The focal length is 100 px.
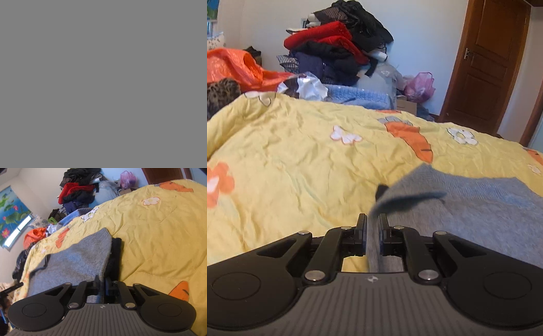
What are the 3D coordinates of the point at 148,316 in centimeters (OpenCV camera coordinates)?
(2.7, 3.7, 4.3)

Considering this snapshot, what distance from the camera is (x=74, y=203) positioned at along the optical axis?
4.359 feet

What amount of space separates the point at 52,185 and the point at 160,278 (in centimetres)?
280.2

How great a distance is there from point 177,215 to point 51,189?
278.9cm

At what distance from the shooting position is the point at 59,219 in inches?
86.21

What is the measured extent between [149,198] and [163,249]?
224mm

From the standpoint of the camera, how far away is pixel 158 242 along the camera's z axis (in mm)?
161

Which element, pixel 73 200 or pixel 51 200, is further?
pixel 51 200

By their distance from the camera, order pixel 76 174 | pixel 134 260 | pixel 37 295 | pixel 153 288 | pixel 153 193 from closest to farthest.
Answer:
pixel 37 295 → pixel 153 288 → pixel 134 260 → pixel 153 193 → pixel 76 174

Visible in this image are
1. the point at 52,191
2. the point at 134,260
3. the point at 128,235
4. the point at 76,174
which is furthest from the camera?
the point at 52,191

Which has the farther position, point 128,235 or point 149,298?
point 128,235

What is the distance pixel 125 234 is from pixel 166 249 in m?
0.11

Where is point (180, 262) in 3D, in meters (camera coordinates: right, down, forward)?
(0.122, 0.012, 0.113)

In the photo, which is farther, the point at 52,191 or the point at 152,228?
the point at 52,191

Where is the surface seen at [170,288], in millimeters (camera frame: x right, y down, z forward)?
(95, 47, 103)

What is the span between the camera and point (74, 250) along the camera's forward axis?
29.1cm

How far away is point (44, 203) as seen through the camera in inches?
87.31

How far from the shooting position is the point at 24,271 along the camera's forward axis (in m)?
0.57

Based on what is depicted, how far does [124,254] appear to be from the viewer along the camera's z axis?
0.19 metres

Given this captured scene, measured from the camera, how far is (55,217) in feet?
7.20

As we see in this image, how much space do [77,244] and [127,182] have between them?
5.394 feet

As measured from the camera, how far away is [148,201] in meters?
0.25

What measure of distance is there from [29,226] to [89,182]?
1673 millimetres
